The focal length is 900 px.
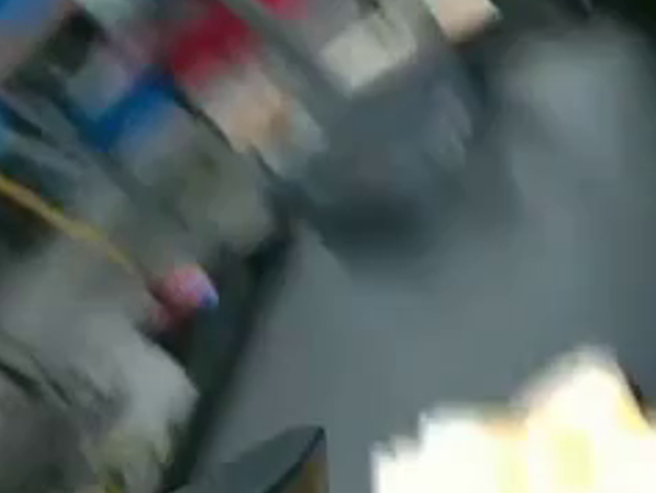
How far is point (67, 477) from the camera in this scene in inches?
130.82

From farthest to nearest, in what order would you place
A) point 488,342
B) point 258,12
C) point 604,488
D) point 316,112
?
point 258,12
point 316,112
point 488,342
point 604,488

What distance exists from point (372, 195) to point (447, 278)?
0.15 meters

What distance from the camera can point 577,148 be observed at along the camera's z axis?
1.956ft

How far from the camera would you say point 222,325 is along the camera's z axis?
805mm

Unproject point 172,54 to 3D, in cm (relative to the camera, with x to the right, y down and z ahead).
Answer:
(-55.4, -71.1, 355.6)

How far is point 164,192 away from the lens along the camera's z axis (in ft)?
14.24

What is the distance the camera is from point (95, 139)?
3940 mm

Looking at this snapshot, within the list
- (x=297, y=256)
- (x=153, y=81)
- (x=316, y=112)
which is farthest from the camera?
(x=153, y=81)

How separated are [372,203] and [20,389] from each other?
11.081ft

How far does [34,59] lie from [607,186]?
12.182 ft

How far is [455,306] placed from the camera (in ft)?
1.92

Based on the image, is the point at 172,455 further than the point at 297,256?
No

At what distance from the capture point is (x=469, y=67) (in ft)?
2.55

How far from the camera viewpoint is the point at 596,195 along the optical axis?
547 mm

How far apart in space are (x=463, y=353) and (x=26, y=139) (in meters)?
3.86

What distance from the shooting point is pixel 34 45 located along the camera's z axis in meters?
3.92

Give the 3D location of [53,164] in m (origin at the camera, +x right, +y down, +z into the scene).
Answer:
(-1.168, -0.348, 4.236)

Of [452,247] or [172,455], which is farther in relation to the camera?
[172,455]

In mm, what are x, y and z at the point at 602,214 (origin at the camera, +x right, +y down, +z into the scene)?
(167, -20, 530)

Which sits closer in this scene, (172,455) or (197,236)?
(172,455)

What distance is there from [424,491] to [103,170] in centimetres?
373.9

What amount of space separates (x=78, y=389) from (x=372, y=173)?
3.15 meters
